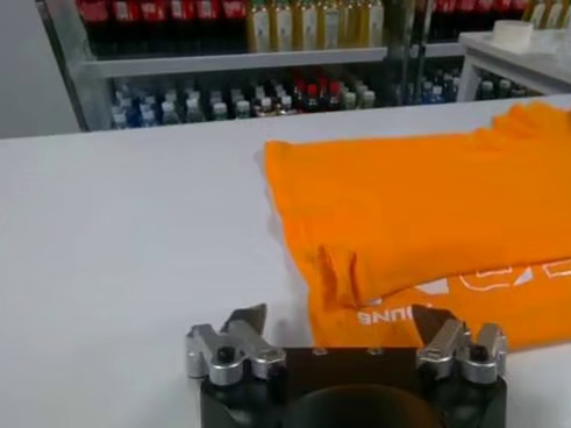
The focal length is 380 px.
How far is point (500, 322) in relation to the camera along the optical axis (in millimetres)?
230

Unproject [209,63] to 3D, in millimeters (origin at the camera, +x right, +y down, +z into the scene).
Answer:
(-211, -426, 1105)

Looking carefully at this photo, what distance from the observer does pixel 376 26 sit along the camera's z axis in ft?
3.855

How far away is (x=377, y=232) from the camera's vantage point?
12.21 inches

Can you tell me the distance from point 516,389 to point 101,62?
117.9 centimetres

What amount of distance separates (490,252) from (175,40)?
106.5 cm

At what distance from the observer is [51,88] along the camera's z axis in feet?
5.210

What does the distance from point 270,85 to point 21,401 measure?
4.183 feet

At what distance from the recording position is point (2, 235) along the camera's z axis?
32.7cm

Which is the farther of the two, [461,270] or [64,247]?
[64,247]

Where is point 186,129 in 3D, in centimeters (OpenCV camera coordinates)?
(-12.5, -10.7, 50.0)

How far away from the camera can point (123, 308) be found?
258mm

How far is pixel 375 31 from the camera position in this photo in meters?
1.184

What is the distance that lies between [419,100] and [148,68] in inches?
32.76

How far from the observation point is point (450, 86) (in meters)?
1.346

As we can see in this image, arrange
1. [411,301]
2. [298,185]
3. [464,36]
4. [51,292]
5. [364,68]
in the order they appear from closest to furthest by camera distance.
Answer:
[411,301] → [51,292] → [298,185] → [464,36] → [364,68]

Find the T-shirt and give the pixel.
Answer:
(491, 220)

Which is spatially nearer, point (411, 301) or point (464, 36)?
point (411, 301)
